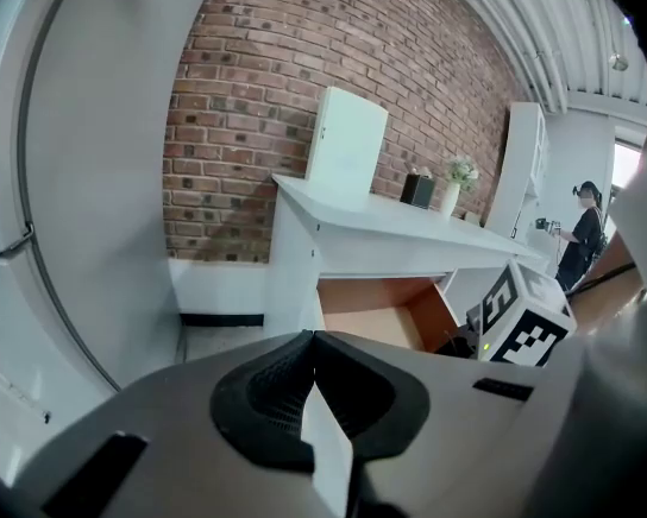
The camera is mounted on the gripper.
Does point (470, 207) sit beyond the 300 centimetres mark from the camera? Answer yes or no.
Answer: no
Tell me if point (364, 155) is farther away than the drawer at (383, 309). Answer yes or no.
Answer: yes
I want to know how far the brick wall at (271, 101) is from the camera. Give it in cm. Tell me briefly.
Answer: The brick wall at (271, 101) sits 48 centimetres from the camera.
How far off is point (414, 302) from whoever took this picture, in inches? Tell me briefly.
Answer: The camera is separated from point (414, 302) by 16 inches.
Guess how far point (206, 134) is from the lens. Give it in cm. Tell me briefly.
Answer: The camera sees point (206, 134) at a depth of 46 centimetres.
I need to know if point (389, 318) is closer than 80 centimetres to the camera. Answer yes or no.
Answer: yes
